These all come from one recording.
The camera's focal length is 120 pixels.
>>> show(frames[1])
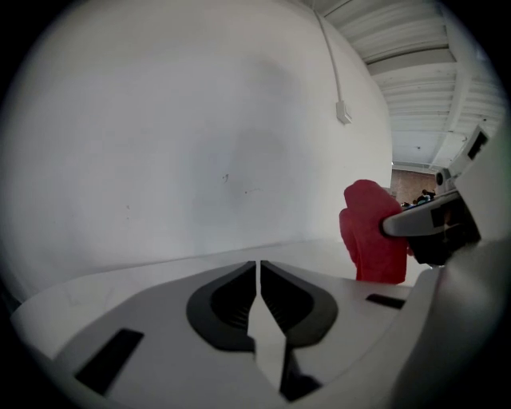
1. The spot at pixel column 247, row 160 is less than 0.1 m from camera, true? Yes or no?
No
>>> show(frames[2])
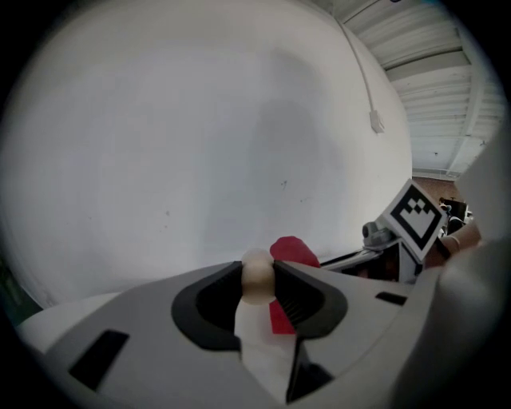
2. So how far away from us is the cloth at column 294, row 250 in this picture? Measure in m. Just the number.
0.168
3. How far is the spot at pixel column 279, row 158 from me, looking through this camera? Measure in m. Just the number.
0.248
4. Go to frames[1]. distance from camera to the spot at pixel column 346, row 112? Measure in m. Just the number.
0.374
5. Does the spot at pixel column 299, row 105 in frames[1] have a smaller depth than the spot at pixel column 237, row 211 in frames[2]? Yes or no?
No
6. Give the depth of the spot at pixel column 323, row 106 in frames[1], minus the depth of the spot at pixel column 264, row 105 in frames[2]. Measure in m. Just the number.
0.152
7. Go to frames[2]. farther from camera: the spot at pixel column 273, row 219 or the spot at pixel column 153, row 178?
spot at pixel column 273, row 219
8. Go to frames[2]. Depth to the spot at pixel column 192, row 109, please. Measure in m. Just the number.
0.173
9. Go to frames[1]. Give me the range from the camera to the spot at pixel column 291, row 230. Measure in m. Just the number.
0.408
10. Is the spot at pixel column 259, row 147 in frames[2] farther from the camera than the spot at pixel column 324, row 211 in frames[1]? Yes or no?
No
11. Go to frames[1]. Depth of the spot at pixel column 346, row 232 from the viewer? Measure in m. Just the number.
0.142
